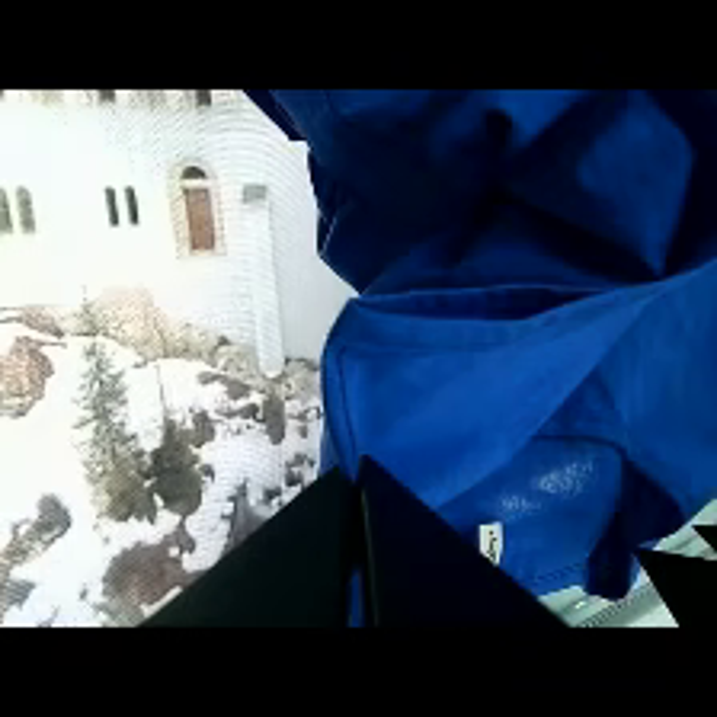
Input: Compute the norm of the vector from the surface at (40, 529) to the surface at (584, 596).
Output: 0.300 m
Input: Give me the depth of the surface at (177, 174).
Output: 0.255 m
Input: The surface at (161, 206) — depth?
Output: 0.254 m
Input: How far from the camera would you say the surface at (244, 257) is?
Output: 0.274 m
